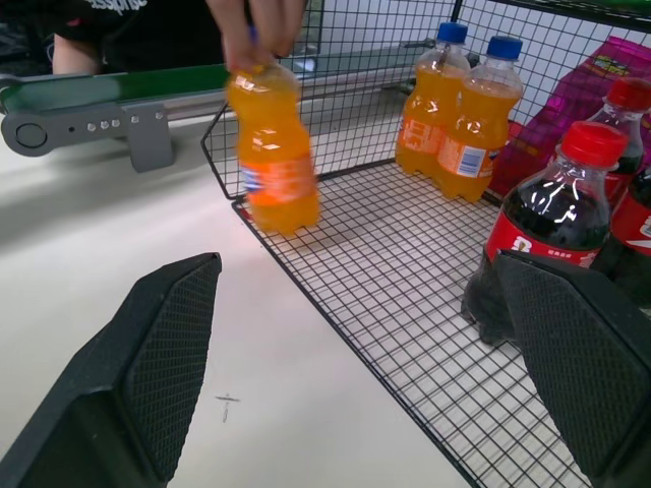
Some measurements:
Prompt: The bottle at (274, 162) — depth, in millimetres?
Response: 299 mm from the camera.

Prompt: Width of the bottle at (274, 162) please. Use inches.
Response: That'd be about 2.3 in.

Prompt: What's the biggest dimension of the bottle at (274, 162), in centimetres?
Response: Somewhere around 13.4 cm.

